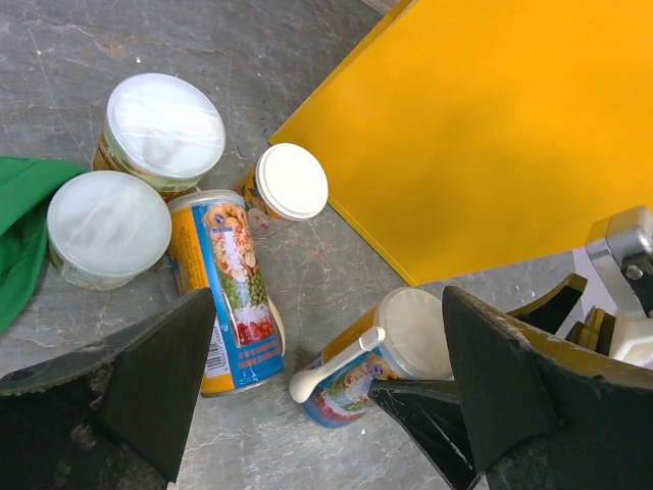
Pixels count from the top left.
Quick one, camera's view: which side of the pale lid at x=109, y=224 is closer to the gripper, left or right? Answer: right
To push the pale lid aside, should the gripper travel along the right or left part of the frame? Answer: left
